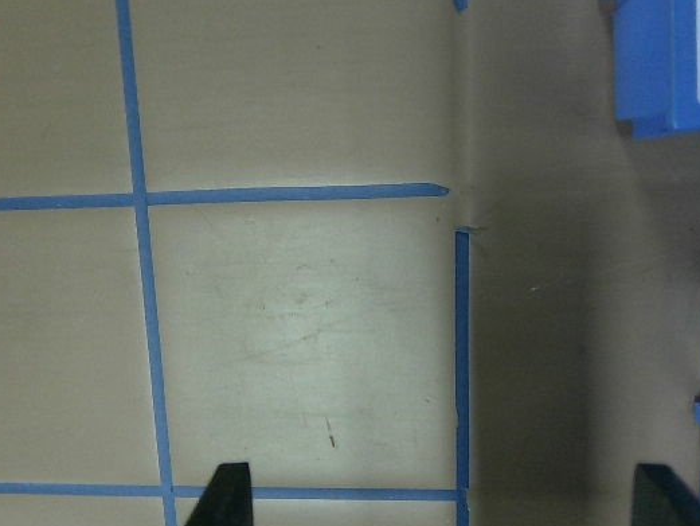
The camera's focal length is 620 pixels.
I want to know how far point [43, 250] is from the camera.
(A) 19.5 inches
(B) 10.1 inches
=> A
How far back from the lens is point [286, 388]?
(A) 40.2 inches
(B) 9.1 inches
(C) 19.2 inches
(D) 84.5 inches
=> C
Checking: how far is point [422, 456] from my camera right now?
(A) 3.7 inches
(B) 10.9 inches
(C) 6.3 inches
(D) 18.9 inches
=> D
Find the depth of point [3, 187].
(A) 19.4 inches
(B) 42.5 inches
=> A
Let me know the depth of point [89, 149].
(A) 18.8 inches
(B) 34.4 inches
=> A
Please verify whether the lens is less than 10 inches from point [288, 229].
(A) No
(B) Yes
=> A
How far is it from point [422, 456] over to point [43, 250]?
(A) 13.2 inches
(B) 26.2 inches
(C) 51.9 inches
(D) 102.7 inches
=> A
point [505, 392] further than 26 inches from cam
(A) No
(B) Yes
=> A
